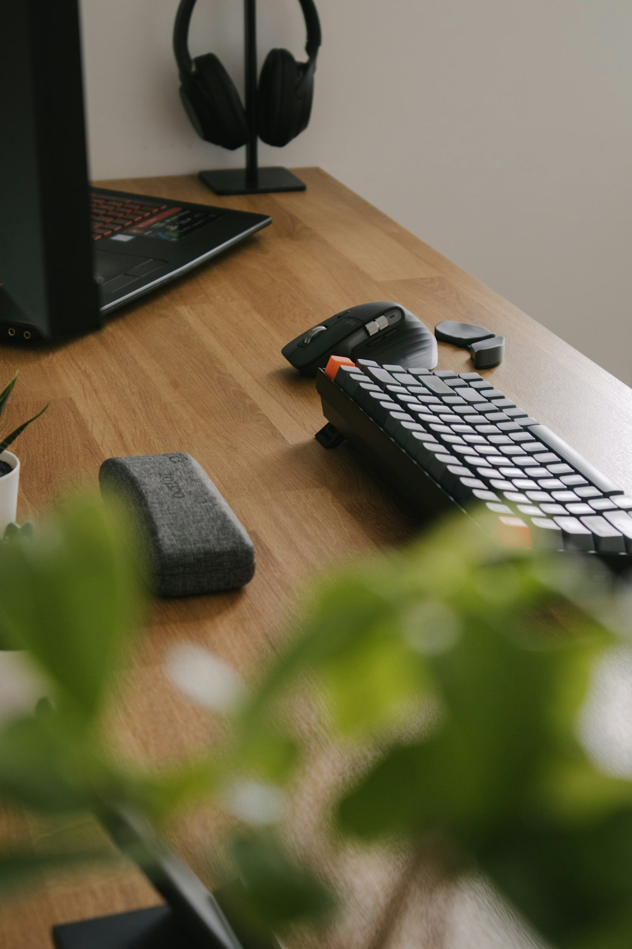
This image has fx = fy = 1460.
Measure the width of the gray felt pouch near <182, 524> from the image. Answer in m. About 0.068 m
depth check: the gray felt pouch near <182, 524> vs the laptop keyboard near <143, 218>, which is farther The laptop keyboard
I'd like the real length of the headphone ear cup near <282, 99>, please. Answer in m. About 0.109 m
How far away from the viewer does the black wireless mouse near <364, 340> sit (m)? About 1.208 m
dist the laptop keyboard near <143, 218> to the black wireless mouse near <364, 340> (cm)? About 38.5 cm
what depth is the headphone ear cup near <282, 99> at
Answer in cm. About 163.9 cm
